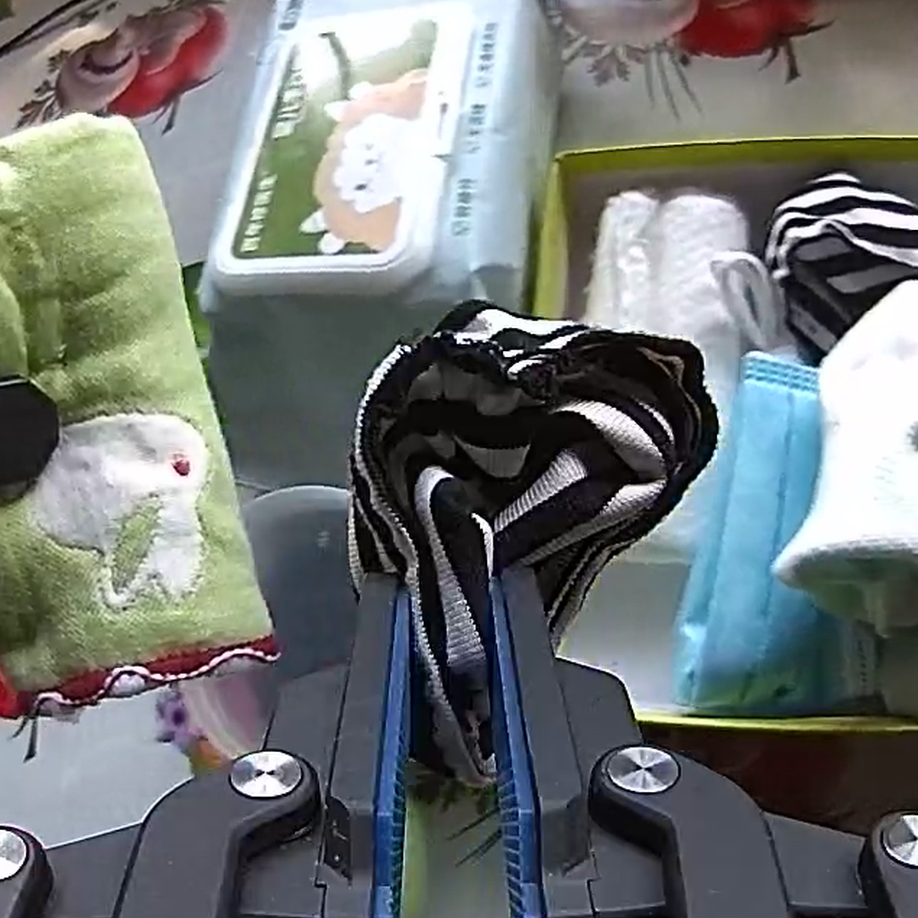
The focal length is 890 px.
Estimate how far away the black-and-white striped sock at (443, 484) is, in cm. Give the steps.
Real span ~ 4.2 cm
Edges: (354, 427), (594, 582)
Span in pixels = sqrt((594 - 354)**2 + (582 - 427)**2) = 286 px
Distance = focal length * real span / span in pixels = 890 * 4.2 / 286 = 13.1 cm
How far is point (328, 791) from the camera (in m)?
0.079
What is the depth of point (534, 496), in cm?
12.2
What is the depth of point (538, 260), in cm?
24.2
